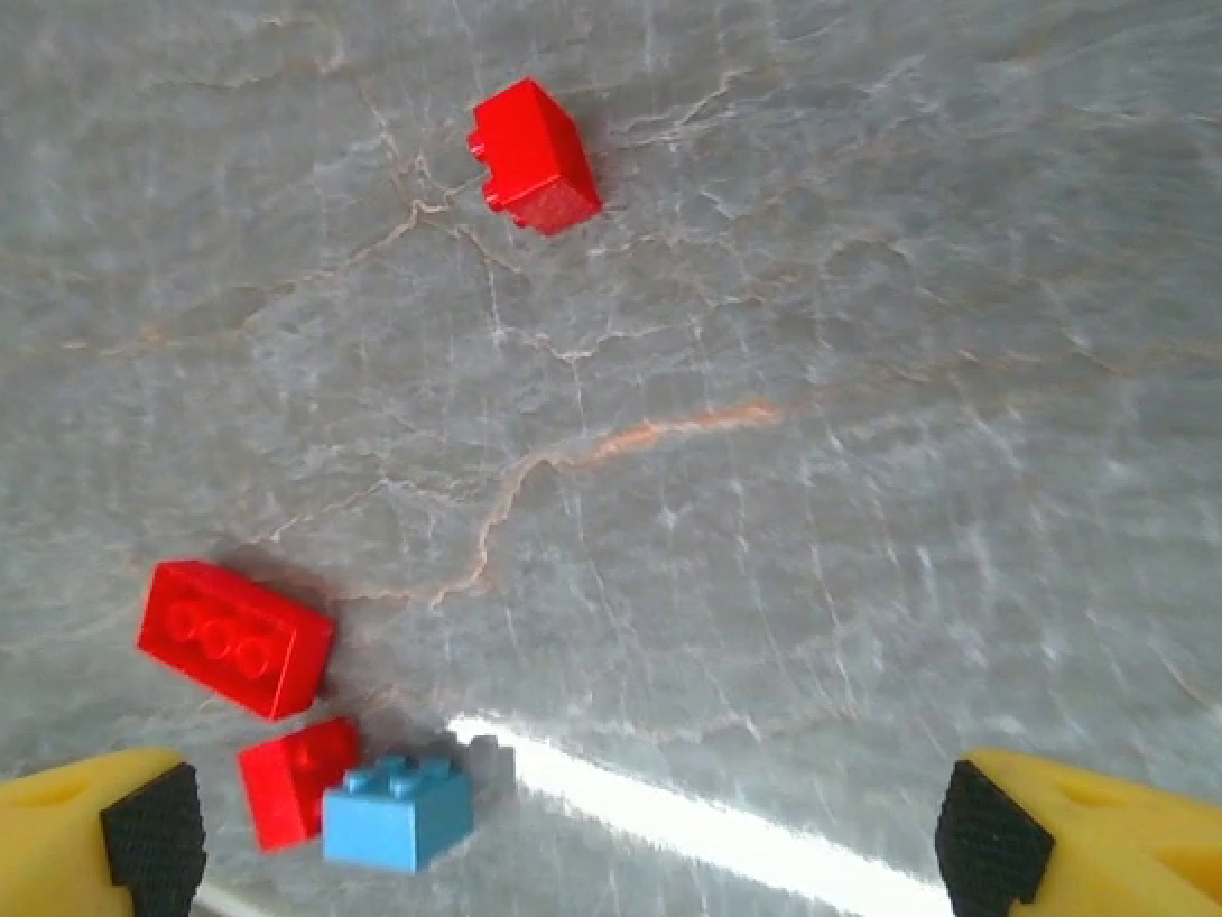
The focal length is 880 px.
(1) How long do you think the red lego seen at 523,140 is (cm)? Number only.
Solution: 4.2
(2) How far is the blue lego seen at 400,812 from me, looking through this camera (cm)? Number only.
Solution: 24.4
(3) Work out how far the red lego seen at 523,140 is from the camera's viewpoint. (in cm) Number only.
Solution: 23.9
(4) Quick check: how far is the blue lego seen at 400,812 from the red lego seen at 523,140 (cm)? Number only.
Solution: 18.9
